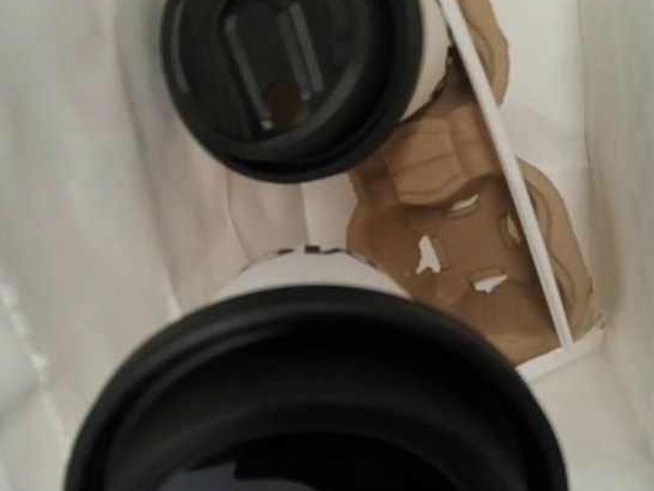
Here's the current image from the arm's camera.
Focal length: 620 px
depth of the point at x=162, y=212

29.8cm

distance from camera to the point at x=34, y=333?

28.5cm

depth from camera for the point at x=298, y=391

8.1cm

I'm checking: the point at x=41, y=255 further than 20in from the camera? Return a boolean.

false

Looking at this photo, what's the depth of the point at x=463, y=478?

8.4cm

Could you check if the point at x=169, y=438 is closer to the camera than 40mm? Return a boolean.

false

